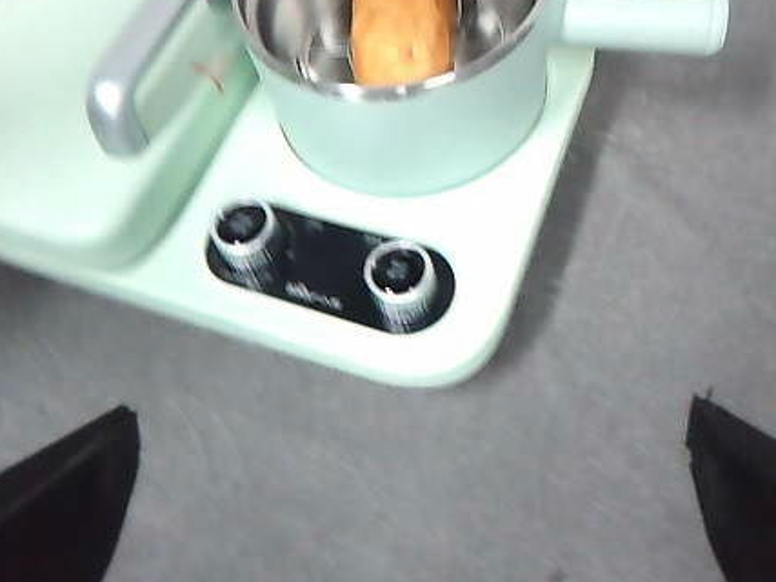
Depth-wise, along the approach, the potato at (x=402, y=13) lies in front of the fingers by 0.290 m.
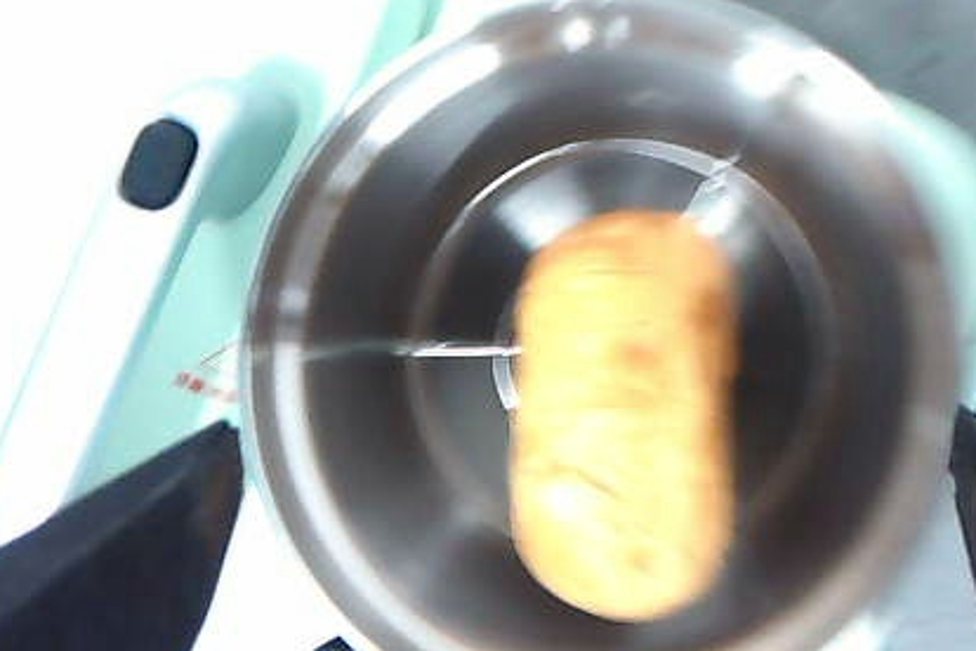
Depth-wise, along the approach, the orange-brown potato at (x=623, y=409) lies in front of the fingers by 0.081 m.
